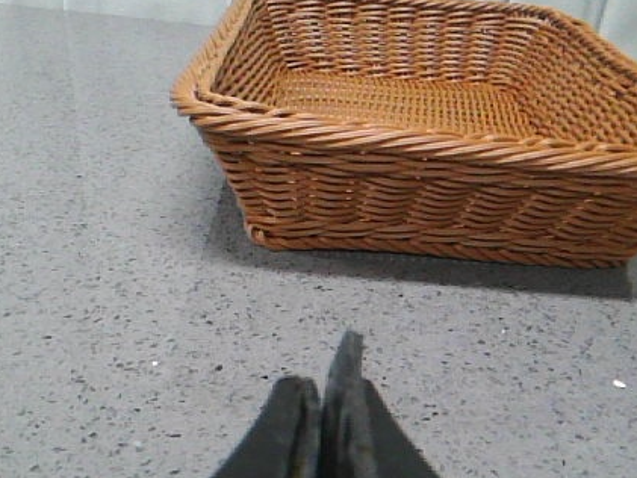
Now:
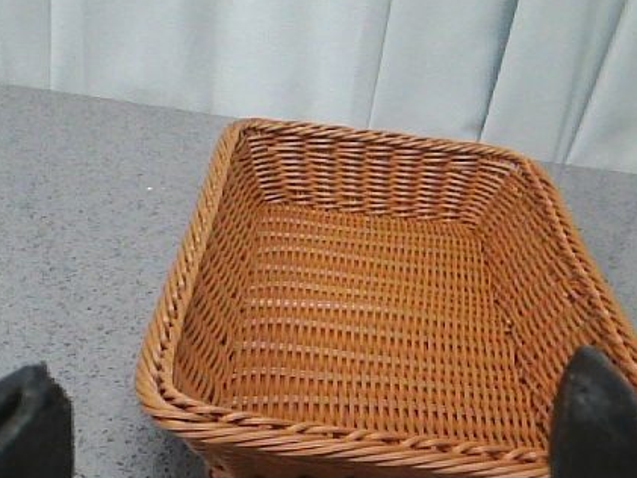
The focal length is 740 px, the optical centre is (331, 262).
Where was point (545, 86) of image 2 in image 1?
out of view
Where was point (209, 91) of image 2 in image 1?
[223, 3]
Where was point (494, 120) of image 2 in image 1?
hidden
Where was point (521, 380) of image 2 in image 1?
hidden
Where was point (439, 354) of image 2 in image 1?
hidden
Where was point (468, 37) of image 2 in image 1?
out of view
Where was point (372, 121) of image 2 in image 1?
hidden
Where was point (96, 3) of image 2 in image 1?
out of view
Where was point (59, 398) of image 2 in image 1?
on the gripper
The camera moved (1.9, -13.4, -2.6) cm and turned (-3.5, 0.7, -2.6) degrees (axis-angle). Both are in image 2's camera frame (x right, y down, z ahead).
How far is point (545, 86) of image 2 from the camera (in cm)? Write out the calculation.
Same point in image 1: out of view, so can't triangulate
Estimated depth ≈ 72.3 cm
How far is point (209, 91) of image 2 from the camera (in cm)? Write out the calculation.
Same point in image 1: (223, 3)
Lens distortion: small
Corrected for the turn = (223, 3) rotated by (3.5, -0.7, 2.6) degrees = (224, -54)
Parallax in y = -54 - 91 = -145 px
Pixels from centre = -54 - 262 = -316 px
Depth = (focal length · move down - pixels from centre · move ahead) / parallax = (740 · (-13.4) - (-316) · (-2.6)) / (-145) = (-9916 - 821.6) / (-145) = -10737.6 / (-145) = 74.1 cm
